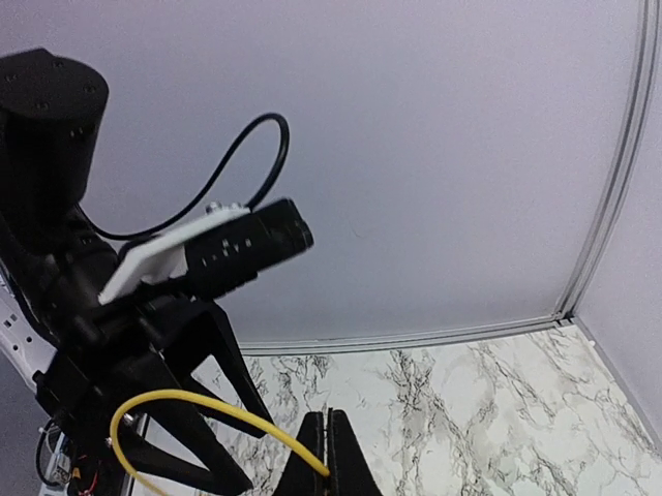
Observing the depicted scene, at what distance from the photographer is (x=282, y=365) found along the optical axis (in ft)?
1.59

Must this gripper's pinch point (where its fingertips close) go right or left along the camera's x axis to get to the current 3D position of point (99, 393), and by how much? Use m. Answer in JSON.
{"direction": "left", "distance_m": 0.094}

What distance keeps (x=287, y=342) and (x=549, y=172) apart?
48.4 centimetres

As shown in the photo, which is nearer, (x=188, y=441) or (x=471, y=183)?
(x=188, y=441)

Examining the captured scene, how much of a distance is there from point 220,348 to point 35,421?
42.7 centimetres

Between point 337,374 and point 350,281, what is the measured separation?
0.455 ft

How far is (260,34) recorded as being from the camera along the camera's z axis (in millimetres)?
340

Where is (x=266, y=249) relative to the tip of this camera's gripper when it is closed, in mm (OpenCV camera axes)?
(-23, -50, 43)

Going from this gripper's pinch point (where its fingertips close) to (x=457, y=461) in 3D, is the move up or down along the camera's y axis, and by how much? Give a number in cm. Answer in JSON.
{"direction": "down", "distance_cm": 20.5}

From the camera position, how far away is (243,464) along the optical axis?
350 millimetres

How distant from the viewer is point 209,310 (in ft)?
0.62

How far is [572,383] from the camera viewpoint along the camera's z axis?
42.4cm

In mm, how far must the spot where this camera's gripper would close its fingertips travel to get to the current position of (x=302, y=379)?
393

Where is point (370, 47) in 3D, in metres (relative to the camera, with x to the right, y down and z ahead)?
(0.054, -0.223, 0.357)

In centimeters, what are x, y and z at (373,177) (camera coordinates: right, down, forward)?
(6.5, -8.6, 44.4)

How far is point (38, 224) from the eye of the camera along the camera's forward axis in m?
0.12

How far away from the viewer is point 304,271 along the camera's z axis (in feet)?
1.68

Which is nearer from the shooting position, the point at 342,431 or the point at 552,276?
the point at 342,431

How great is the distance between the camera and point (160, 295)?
15.7cm

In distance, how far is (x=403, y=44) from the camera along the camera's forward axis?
1.171 feet

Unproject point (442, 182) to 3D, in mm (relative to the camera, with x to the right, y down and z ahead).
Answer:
(159, -84, 453)

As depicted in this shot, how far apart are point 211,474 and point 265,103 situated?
36.6cm

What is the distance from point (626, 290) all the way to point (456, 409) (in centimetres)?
36.0

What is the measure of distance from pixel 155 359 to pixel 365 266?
40.6cm

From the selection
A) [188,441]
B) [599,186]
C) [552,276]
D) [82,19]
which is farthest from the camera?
[552,276]

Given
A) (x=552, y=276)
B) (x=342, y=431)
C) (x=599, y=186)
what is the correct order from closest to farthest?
(x=342, y=431)
(x=599, y=186)
(x=552, y=276)

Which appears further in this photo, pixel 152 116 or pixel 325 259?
pixel 325 259
